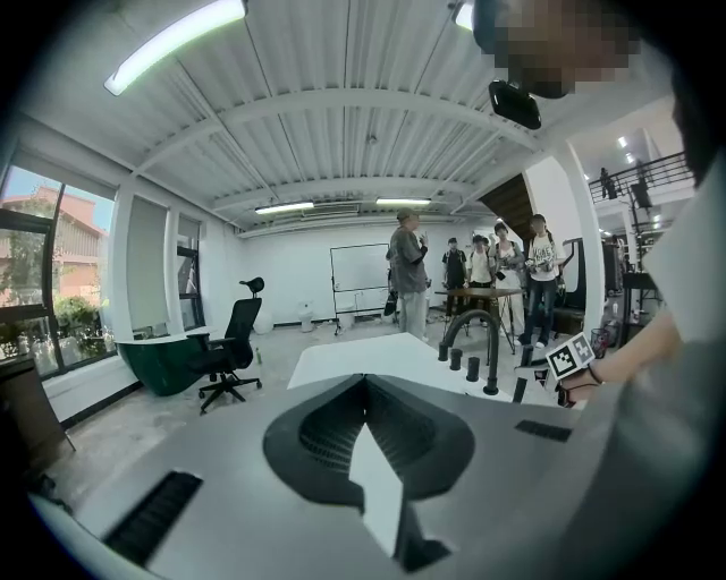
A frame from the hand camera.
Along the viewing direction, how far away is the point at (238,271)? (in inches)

about 150.2 inches

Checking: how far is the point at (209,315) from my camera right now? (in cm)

about 277.1 centimetres

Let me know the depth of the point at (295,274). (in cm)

about 426.0 centimetres

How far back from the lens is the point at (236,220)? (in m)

about 3.458 metres

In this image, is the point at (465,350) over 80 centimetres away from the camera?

yes

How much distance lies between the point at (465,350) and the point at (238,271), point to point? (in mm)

about 5006 millimetres

